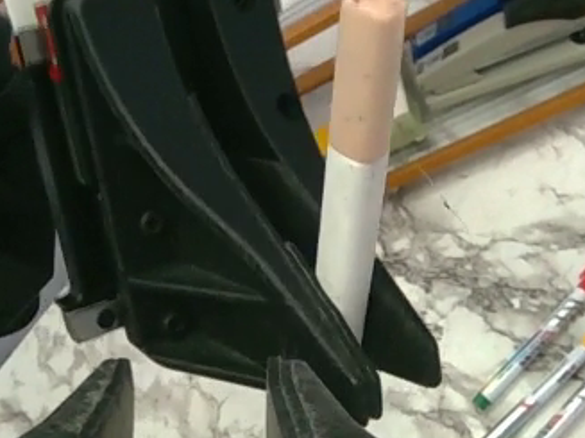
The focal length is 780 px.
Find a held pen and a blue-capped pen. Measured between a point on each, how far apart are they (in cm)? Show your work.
Held pen: at (356, 185), depth ≈ 15.4 cm
Blue-capped pen: at (569, 419), depth ≈ 46.1 cm
Gap across the image ≈ 20.3 cm
Depth gap = 46.1 - 15.4 = 30.7 cm
Total distance = √(gap across the image² + depth gap²) = √(20.3² + 30.7²) = 36.8 cm
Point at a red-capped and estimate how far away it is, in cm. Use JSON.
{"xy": [560, 317], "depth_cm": 49.3}
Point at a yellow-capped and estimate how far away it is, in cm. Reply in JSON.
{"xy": [569, 369], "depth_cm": 47.3}
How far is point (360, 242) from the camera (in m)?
0.16
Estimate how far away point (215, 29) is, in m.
0.20
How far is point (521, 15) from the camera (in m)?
0.57
